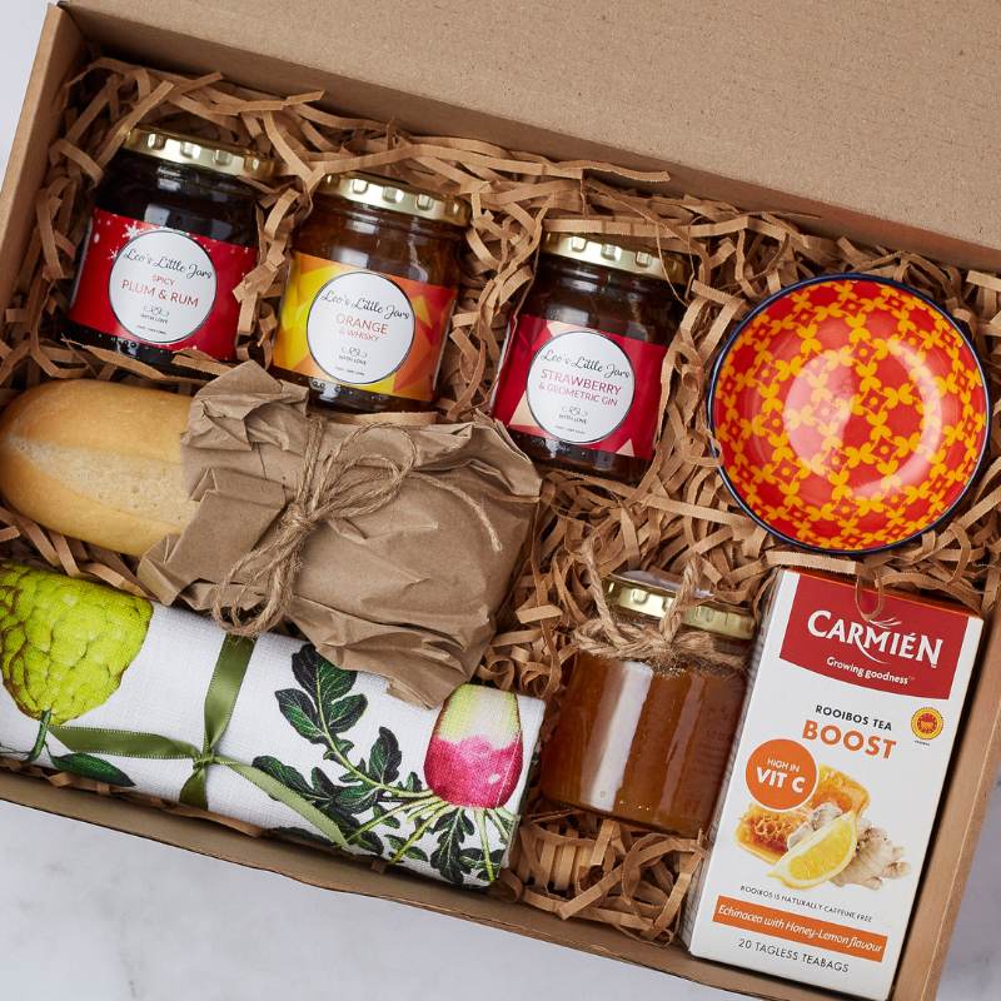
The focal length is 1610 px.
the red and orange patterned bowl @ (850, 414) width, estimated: 12 centimeters
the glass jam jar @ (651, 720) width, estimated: 7 centimeters
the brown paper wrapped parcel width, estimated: 9 centimeters
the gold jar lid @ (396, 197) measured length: 6 centimeters
